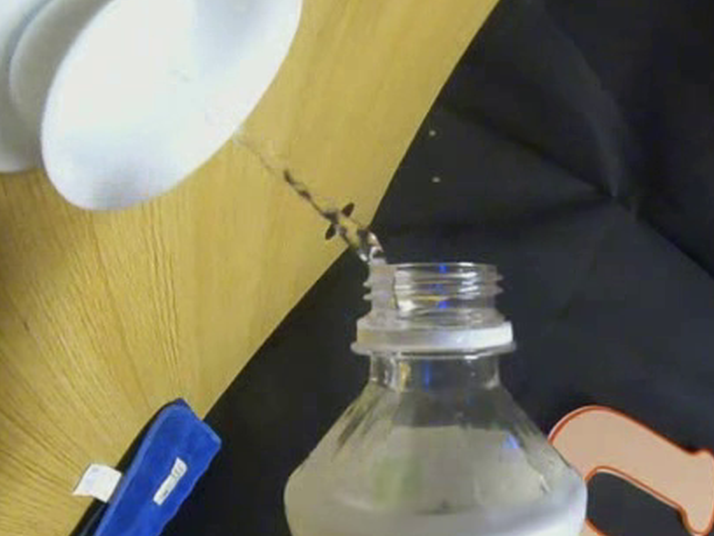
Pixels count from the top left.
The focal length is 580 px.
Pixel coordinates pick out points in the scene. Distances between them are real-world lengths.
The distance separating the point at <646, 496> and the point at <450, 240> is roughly 47.0 centimeters.
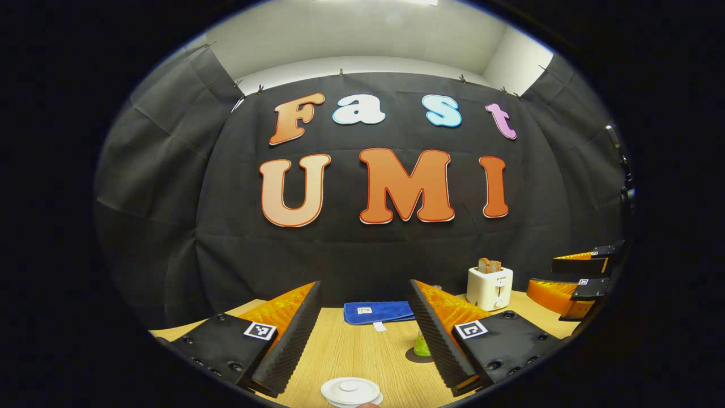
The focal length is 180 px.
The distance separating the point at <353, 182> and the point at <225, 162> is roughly 60.5 centimeters.
